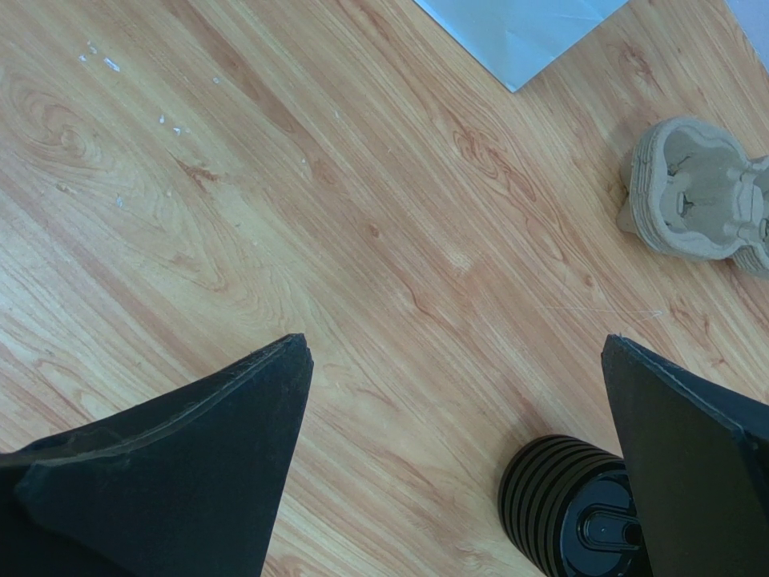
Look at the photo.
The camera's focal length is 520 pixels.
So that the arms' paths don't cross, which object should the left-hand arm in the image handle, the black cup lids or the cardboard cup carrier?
the black cup lids
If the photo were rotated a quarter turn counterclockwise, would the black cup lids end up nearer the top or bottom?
top
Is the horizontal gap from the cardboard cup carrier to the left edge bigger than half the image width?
yes
